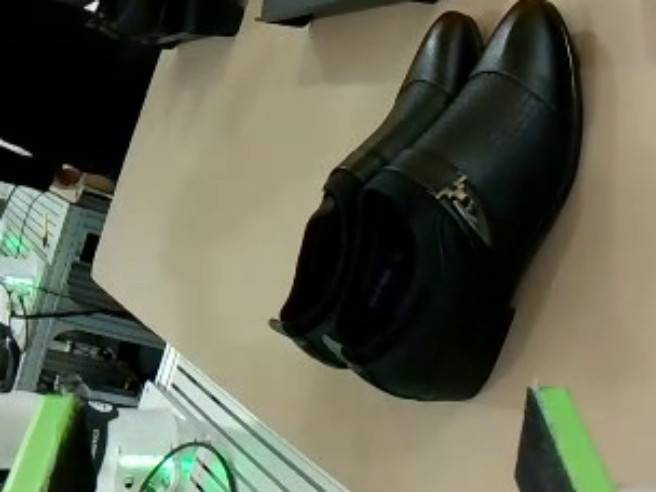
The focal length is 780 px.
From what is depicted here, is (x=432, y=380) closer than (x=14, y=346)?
Yes

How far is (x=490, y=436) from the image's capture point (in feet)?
1.551

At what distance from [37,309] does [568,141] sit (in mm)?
1841

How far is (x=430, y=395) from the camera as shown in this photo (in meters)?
0.482

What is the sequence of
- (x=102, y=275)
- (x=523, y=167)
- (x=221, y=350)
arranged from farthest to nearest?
(x=102, y=275) > (x=221, y=350) > (x=523, y=167)

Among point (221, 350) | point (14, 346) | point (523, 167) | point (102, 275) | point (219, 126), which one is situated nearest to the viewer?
point (523, 167)

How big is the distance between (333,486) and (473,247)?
0.444 meters

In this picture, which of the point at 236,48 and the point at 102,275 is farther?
the point at 102,275

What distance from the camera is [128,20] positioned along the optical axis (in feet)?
3.155

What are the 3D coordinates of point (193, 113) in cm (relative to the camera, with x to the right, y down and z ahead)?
(-18.0, -17.7, 102.3)

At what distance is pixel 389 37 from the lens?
68.2cm

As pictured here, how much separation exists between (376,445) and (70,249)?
66.34 inches

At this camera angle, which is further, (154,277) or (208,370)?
(154,277)

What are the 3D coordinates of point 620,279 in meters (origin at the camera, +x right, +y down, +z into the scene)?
(0.166, 0.020, 0.423)

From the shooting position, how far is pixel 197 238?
90.8 centimetres

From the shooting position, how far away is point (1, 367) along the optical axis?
218.2 centimetres

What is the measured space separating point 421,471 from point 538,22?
30.6cm

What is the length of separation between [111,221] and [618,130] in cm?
89.8

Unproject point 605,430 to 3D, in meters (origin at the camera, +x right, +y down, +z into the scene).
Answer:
(0.152, 0.102, 0.404)

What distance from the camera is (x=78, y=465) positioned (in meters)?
0.131

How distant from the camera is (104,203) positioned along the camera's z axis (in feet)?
6.924

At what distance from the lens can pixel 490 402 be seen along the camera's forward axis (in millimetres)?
480

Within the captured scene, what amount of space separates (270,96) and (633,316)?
539mm
